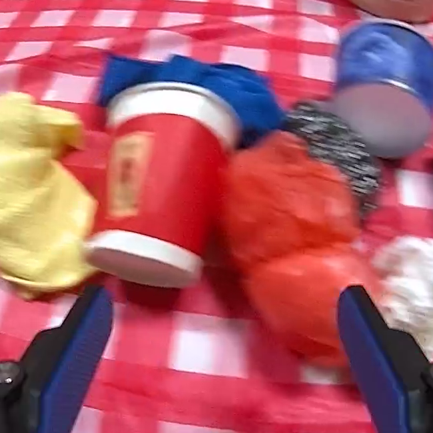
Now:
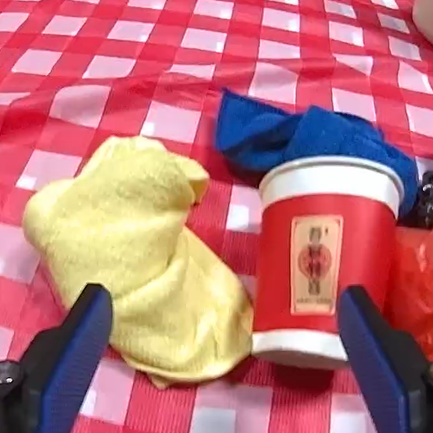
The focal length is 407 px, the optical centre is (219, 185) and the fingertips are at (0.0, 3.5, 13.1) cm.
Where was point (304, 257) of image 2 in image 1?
[118, 170]
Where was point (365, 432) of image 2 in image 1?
[216, 356]
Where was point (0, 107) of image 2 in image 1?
out of view
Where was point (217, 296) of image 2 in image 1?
[76, 220]
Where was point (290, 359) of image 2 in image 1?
[128, 270]
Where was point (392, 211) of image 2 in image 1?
[212, 129]
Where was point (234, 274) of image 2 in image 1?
[94, 202]
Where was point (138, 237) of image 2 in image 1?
[2, 167]
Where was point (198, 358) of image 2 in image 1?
[50, 268]
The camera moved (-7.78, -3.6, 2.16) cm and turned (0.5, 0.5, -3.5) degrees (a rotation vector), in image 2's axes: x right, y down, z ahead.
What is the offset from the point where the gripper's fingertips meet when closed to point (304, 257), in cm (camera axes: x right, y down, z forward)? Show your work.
Same point in image 1: (118, 170)
Lens distortion: small
Corrected for the turn = (118, 170) rotated by (-0.5, -0.5, 3.5) degrees = (115, 167)
Disparity in x = 115 - 304 = -189 px
Pixels from centre = 115 - 219 = -104 px
Depth = (focal length × move right - pixels from centre × move ahead) / disparity = (407 × (-7.78) - (-104) × 2.16) / (-189) = (-3166.46 - (-224.64)) / (-189) = -2941.82 / (-189) = 15.6 cm
Right of the camera = (x - centre x) × depth / focal length = (304 - 219) × 15.6 / 407 = 3.3 cm
Down from the camera = (y - centre y) × depth / focal length = (257 - 185) × 15.6 / 407 = 2.8 cm
From the fingertips = (right, down, depth) - fingertips = (3.3, 2.8, 15.6) - (0.0, 3.5, 13.1) = (3.3, -0.7, 2.5) cm
Would the fingertips close on that exact spot? no
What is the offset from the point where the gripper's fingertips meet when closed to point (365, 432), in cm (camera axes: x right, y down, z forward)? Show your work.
Same point in image 1: (216, 356)
Lens distortion: too large to triangulate
Depth by eye ≈ 15.7 cm
Right of the camera ≈ 6.9 cm
Down from the camera ≈ 11.6 cm
From the fingertips = (right, down, depth) - fingertips = (6.9, 11.6, 15.7) - (0.0, 3.5, 13.1) = (6.9, 8.1, 2.6) cm
Would the fingertips close on that exact spot? no
